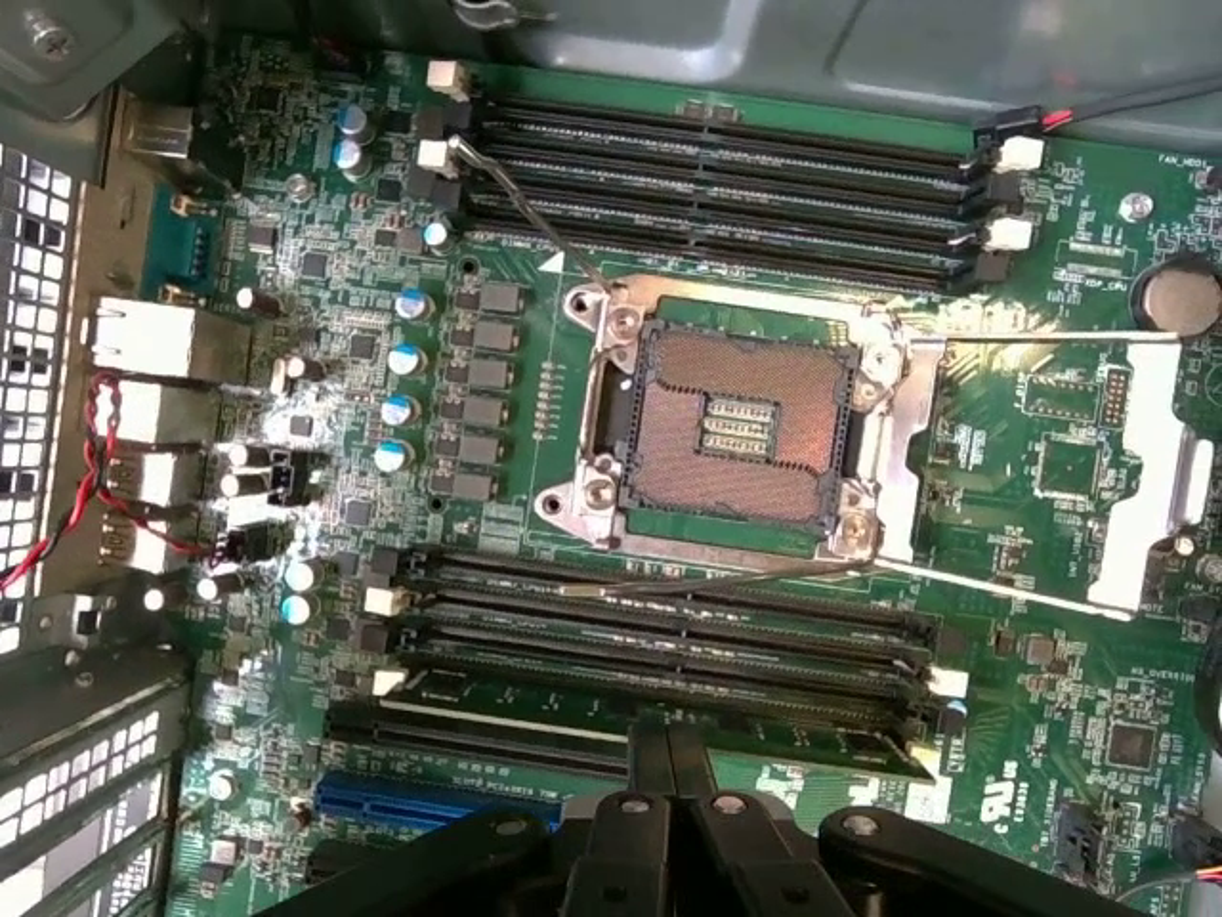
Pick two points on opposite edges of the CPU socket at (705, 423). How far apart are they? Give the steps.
True size: about 8.5 cm
Endpoints: (585, 406), (905, 452)
Size in pixels = sqrt((905 - 585)^2 + (452 - 406)^2) = 323 px
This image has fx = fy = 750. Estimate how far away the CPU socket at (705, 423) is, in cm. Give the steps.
Depth = focal length * true size / size in pixels = 750 * 8.5 / 323 = 19.7 cm
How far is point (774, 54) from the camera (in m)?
0.189
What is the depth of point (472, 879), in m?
0.088
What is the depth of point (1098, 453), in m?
0.205
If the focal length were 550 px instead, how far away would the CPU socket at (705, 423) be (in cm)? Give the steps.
Depth = focal length * true size / size in pixels = 550 * 8.5 / 323 = 14.5 cm
